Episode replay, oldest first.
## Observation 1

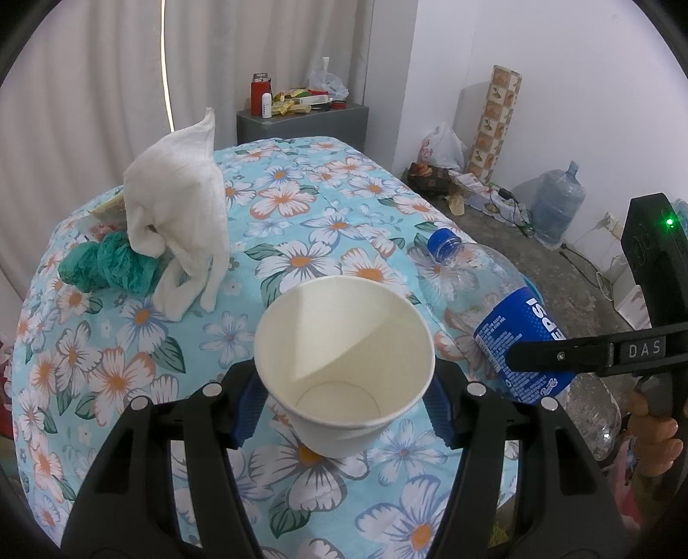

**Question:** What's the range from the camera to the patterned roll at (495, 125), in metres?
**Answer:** 1.058

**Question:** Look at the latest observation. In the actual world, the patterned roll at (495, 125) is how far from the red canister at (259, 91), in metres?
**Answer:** 1.148

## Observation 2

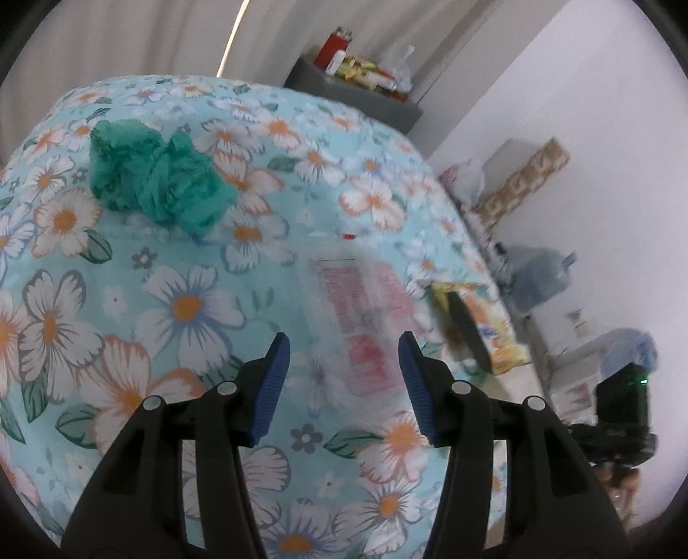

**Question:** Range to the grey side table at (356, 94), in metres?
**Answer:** 0.771

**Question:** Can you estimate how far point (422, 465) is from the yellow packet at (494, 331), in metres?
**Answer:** 0.132

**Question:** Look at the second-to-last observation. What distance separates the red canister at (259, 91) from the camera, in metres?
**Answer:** 0.825

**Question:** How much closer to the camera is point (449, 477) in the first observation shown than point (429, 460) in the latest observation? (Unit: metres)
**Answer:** 0.031

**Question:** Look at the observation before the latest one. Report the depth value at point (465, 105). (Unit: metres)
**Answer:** 1.271

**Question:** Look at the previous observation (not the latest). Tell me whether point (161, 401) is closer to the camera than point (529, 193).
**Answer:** Yes.

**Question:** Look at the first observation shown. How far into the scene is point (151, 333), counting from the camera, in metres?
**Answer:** 0.165

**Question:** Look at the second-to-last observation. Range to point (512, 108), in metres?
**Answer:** 0.970

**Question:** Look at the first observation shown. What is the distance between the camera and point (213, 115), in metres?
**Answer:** 0.168

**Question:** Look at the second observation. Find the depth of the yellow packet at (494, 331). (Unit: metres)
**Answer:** 0.207

